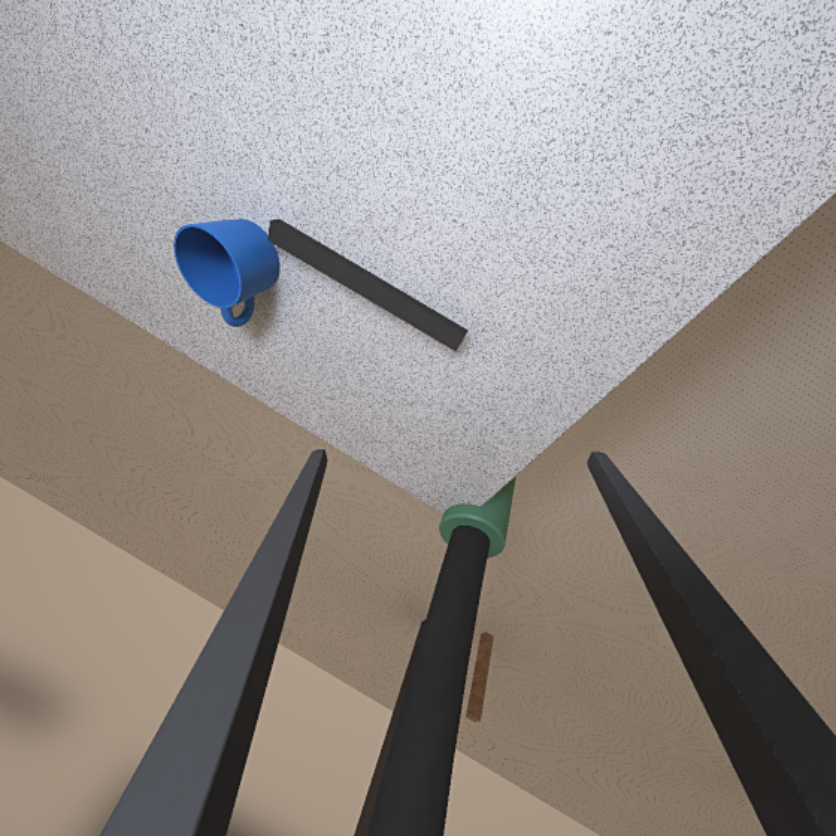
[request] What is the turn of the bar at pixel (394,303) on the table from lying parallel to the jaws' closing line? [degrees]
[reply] 24
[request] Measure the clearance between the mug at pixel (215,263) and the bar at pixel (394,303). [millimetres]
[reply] 7
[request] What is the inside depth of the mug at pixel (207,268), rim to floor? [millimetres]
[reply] 52
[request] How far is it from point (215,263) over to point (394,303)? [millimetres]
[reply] 194
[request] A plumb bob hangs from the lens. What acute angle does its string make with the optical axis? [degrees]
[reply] 41
